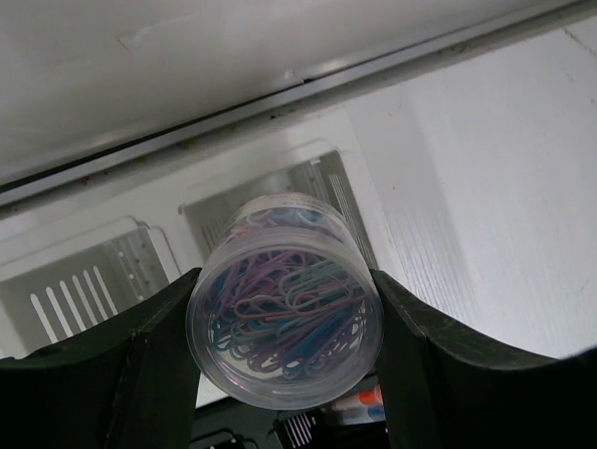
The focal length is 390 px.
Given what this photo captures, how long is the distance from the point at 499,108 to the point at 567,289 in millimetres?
159

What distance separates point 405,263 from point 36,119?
27.0cm

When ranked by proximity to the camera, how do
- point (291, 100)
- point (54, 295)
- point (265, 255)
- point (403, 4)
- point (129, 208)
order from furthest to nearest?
1. point (291, 100)
2. point (403, 4)
3. point (54, 295)
4. point (129, 208)
5. point (265, 255)

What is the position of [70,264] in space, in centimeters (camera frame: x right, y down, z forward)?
(-13.8, 2.4, 23.9)

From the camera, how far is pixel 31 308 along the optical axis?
194 mm

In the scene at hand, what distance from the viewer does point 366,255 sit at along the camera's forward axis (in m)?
0.185

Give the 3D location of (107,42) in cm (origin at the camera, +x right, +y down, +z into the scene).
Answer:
(-8.8, -8.4, 18.4)

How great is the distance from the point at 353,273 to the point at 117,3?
0.466 ft

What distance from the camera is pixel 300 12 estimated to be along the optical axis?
0.217 meters

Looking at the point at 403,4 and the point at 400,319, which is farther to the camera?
the point at 403,4

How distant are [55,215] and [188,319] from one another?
24.3 centimetres

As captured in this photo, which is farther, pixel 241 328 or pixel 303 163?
pixel 303 163

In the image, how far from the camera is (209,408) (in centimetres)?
18.8

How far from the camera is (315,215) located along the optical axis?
143 mm

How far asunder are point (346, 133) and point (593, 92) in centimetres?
25.4

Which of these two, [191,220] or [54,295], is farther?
[54,295]

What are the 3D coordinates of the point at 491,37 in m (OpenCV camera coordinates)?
(0.150, -0.145, 0.303)

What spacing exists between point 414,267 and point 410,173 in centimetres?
7.4

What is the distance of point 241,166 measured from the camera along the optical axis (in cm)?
17.4

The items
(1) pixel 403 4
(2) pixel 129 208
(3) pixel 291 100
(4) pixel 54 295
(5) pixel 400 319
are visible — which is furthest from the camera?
(3) pixel 291 100

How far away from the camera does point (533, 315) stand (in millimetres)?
318

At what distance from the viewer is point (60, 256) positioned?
0.177 metres

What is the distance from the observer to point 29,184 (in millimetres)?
331
